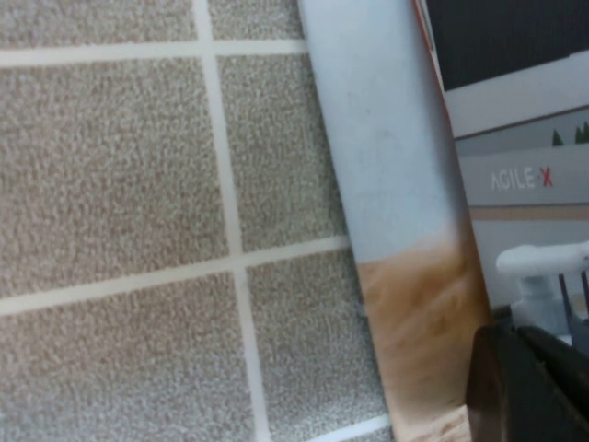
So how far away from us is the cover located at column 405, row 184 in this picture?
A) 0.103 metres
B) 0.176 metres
A
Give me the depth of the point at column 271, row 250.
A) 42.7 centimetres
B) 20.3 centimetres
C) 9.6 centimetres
C
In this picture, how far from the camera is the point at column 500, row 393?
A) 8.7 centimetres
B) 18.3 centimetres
A
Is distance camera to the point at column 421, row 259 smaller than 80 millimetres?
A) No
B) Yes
A
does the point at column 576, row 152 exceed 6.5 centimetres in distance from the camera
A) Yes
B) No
A
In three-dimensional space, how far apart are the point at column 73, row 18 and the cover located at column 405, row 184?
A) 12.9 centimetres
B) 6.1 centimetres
B
